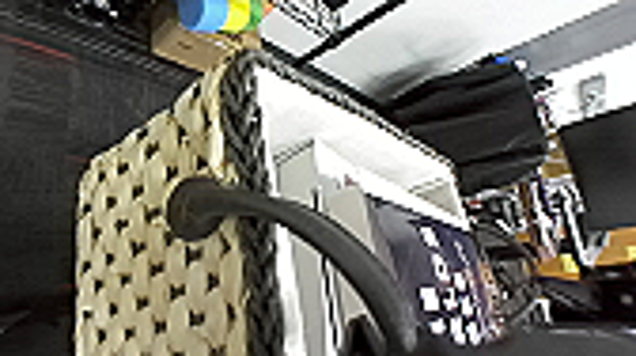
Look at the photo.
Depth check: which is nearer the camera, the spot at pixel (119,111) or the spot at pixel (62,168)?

spot at pixel (62,168)

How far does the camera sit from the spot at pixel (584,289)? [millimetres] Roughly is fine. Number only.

378

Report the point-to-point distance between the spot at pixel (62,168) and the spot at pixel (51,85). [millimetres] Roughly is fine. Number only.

228

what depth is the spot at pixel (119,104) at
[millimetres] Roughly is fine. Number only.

1017

